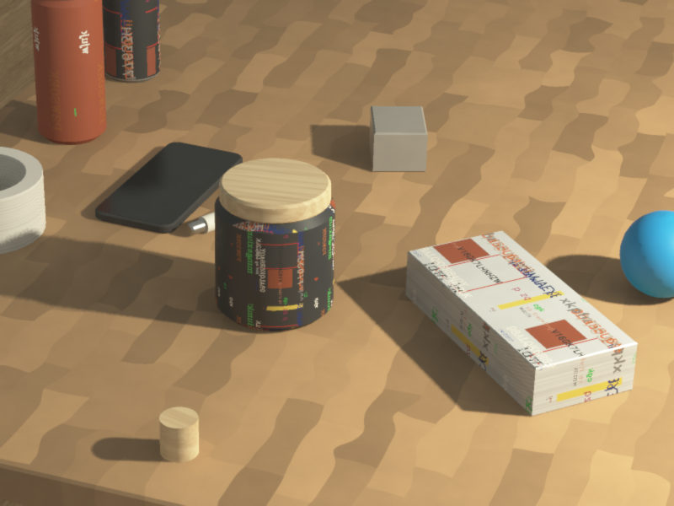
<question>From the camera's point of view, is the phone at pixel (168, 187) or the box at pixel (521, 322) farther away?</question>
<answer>phone</answer>
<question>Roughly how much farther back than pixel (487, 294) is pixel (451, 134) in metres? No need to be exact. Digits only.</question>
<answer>0.3</answer>
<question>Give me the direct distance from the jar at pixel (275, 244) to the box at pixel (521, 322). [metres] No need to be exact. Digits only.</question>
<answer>0.2</answer>
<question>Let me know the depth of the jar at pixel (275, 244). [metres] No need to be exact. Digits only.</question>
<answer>1.4</answer>
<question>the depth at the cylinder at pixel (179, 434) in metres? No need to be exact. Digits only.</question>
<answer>1.3</answer>
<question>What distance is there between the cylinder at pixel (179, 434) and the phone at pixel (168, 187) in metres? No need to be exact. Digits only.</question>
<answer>0.4</answer>
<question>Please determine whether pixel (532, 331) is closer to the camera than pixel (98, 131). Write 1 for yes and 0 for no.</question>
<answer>1</answer>
